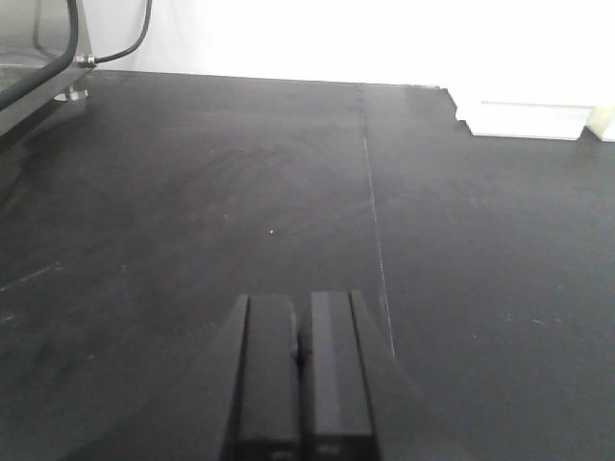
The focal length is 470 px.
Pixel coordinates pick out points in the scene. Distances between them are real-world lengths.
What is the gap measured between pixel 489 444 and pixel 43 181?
1.462 ft

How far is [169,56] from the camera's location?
0.788 meters

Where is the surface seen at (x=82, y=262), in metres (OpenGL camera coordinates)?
(-0.168, -0.042, -0.370)

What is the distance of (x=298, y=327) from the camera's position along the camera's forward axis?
3.85 inches

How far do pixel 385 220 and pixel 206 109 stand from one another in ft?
1.114

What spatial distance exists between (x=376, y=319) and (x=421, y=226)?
129 mm

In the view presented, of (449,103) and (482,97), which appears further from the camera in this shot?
(449,103)

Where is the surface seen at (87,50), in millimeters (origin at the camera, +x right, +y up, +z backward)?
(-296, 225, -673)

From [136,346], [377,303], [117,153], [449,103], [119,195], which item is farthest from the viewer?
[449,103]

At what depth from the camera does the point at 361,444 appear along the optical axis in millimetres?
69

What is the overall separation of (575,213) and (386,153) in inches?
7.91

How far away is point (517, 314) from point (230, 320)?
0.293 meters

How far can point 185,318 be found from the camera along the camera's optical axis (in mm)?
323

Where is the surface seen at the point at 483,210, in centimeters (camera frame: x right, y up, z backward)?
(17.7, -0.2, -45.2)

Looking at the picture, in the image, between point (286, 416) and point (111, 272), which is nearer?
point (286, 416)

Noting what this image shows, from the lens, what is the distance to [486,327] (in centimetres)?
32.5

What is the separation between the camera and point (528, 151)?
0.569m

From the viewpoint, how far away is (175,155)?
0.535 metres

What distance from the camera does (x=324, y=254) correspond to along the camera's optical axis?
38.8 centimetres

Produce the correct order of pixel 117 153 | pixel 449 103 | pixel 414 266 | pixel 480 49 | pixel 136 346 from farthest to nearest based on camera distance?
1. pixel 449 103
2. pixel 480 49
3. pixel 117 153
4. pixel 414 266
5. pixel 136 346

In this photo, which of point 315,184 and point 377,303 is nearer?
point 377,303

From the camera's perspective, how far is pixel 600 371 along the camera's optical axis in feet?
0.971
